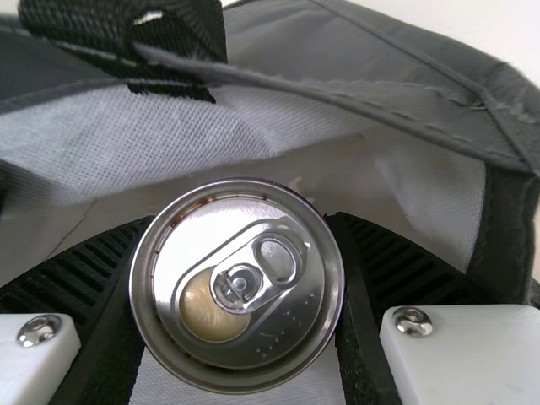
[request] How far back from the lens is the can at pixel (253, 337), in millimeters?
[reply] The camera is 83 millimeters from the can at pixel (253, 337).
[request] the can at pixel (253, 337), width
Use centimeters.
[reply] I'd estimate 5.3 centimeters.
